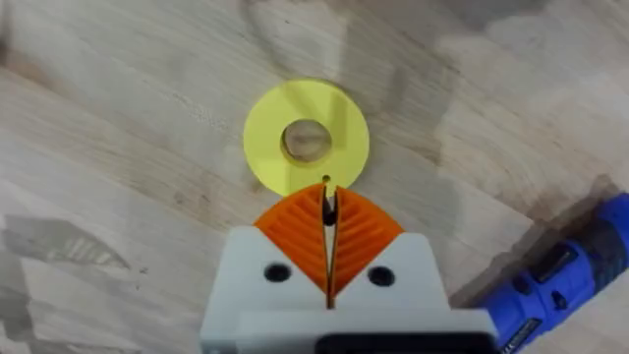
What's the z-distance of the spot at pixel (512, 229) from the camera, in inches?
11.4 in
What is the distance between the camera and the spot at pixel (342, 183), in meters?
0.261 m
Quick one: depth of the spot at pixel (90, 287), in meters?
0.325 m
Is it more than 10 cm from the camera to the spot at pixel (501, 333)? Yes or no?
yes
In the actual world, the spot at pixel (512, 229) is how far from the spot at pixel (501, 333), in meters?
0.082 m
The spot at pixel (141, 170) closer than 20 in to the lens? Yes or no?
yes
